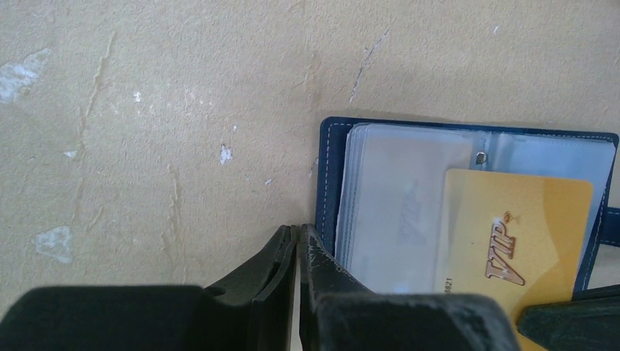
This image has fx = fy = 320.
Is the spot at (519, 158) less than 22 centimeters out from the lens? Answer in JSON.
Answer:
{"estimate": true}
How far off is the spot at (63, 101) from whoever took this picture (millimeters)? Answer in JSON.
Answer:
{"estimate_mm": 128}
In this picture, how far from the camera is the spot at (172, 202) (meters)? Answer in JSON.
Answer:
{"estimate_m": 0.142}
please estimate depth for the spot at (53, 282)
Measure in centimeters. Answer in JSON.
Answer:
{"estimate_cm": 14.2}
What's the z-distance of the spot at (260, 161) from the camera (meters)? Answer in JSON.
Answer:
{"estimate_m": 0.144}
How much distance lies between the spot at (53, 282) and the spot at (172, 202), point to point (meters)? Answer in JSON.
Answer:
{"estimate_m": 0.066}
